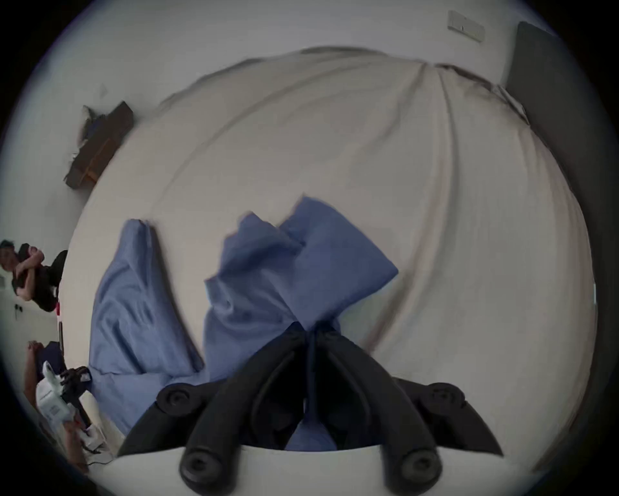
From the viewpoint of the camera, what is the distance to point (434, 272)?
5.51 inches

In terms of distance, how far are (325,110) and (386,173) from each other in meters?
0.17

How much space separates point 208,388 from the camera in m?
0.05

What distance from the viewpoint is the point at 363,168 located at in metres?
0.19

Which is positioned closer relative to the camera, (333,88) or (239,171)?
(239,171)

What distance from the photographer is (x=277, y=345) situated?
3.21 inches

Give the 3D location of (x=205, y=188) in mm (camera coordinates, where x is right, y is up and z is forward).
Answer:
(-145, 84, 221)

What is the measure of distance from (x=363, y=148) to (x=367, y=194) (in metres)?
0.07

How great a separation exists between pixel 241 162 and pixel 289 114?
12.5 centimetres

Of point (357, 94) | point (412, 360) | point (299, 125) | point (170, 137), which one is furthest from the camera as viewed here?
point (170, 137)

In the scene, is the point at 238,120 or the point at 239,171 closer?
the point at 239,171

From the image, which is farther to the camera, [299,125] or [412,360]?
[299,125]

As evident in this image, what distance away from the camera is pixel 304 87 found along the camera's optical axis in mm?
295

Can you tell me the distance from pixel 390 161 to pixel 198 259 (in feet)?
0.81

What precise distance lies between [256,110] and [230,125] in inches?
2.23

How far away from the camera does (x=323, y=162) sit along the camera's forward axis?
7.89 inches

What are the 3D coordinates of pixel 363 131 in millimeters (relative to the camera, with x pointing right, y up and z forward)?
(74, 161, 213)

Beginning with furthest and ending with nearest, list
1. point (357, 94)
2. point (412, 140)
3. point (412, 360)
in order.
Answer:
point (357, 94)
point (412, 140)
point (412, 360)

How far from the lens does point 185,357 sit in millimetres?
143

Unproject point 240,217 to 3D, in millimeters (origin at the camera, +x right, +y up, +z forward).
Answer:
(-75, 34, 191)

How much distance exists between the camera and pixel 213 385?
0.174 feet

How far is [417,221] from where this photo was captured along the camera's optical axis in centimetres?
15.8

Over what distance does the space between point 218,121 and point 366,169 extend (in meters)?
0.33
